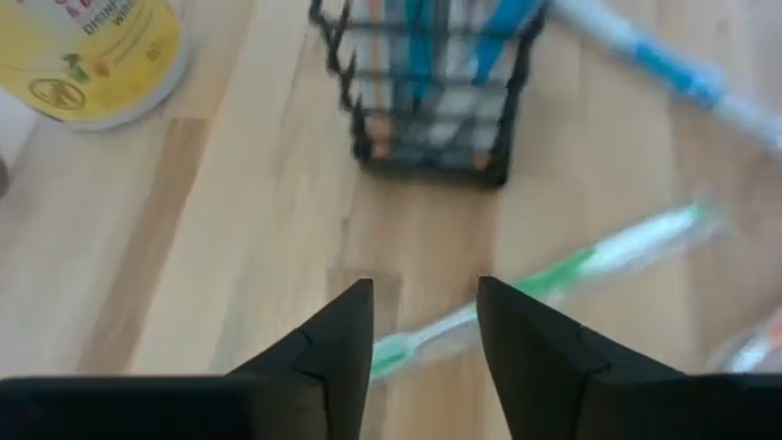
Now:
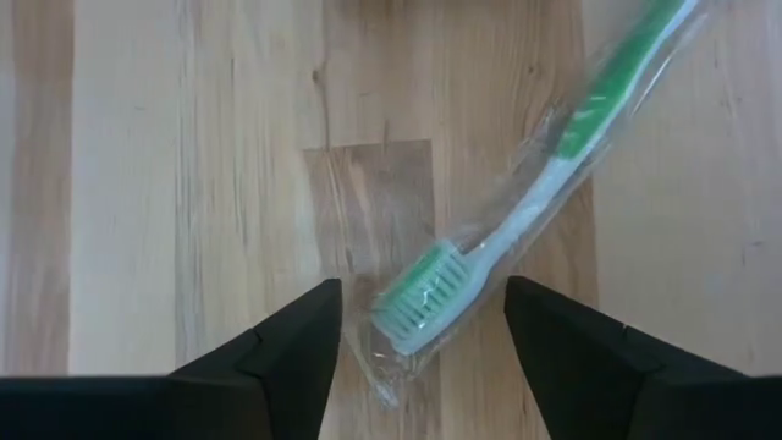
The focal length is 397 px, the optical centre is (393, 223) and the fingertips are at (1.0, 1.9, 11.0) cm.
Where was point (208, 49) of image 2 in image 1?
[282, 193]
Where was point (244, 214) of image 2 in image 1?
[281, 299]
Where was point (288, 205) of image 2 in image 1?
[310, 298]
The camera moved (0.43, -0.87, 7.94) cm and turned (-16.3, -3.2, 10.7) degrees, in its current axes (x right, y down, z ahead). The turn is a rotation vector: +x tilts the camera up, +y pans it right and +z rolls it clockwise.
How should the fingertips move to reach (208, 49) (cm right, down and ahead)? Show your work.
Same point in image 1: (282, 193)
Lens distortion: small
Corrected for the turn = (282, 193) rotated by (16.3, 3.2, -10.7) degrees = (285, 96)
Disparity in x = 285 - 208 = 77 px
Pixels from centre = 285 - 393 = -108 px
Depth = (focal length × move right - pixels from centre × move ahead) / disparity = (397 × 0.43 - (-108) × 7.94) / 77 = (170.71 - (-857.52)) / 77 = 1028.23 / 77 = 13.4 cm
Right of the camera = (x - centre x) × depth / focal length = (208 - 393) × 13.4 / 397 = -6.2 cm
Down from the camera = (y - centre y) × depth / focal length = (49 - 223) × 13.4 / 397 = -5.9 cm
From the fingertips = (right, down, depth) - fingertips = (-6.2, -5.9, 13.4) - (1.0, 1.9, 11.0) = (-7.2, -7.8, 2.4) cm
Between the fingers? no
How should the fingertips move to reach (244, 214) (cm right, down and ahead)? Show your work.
Same point in image 1: (281, 299)
Lens distortion: small
Corrected for the turn = (281, 299) rotated by (16.3, 3.2, -10.7) degrees = (312, 202)
Disparity in x = 312 - 244 = 68 px
Pixels from centre = 312 - 393 = -81 px
Depth = (focal length × move right - pixels from centre × move ahead) / disparity = (397 × 0.43 - (-81) × 7.94) / 68 = (170.71 - (-643.14)) / 68 = 813.85 / 68 = 12.0 cm
Right of the camera = (x - centre x) × depth / focal length = (244 - 393) × 12.0 / 397 = -4.5 cm
Down from the camera = (y - centre y) × depth / focal length = (214 - 223) × 12.0 / 397 = -0.3 cm
From the fingertips = (right, down, depth) - fingertips = (-4.5, -0.3, 12.0) - (1.0, 1.9, 11.0) = (-5.5, -2.2, 1.0) cm
Between the fingers? no
